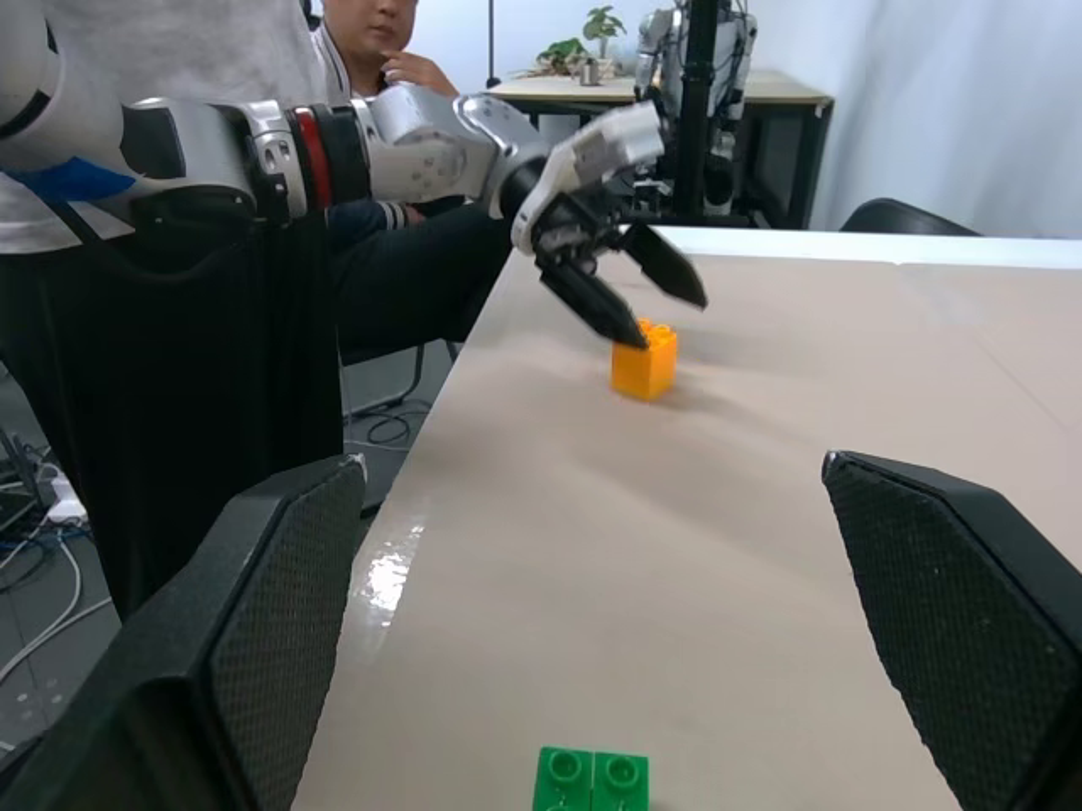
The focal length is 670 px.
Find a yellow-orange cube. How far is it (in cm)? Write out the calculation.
Position in the image: (644, 372)
Opposite edges: (644, 320), (644, 399)
Size in pixels = 399 - 320 = 79 px
Physical size ≈ 5.1 cm
Depth = focal length · physical size / size in pixels = 670 · 5.1 / 79 = 43.3 cm
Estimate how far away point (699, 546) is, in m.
0.30
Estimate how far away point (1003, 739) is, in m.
0.07
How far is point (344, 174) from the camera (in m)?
0.40
